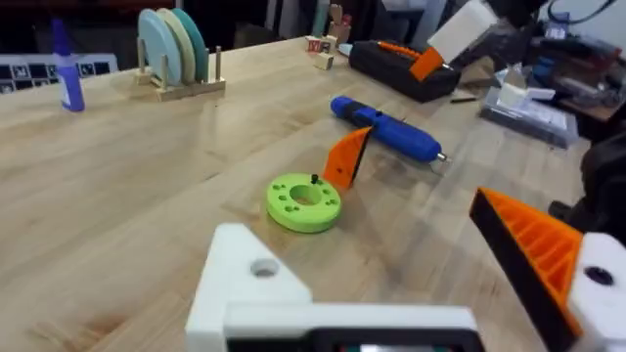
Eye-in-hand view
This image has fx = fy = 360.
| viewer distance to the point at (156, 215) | 37.1 cm |
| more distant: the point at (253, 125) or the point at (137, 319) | the point at (253, 125) |
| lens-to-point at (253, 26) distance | 252.6 cm |
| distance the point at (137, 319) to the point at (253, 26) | 255.6 cm |
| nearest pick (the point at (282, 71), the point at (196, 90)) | the point at (196, 90) |
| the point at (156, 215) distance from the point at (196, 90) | 29.7 cm |
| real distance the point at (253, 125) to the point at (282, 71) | 26.3 cm |
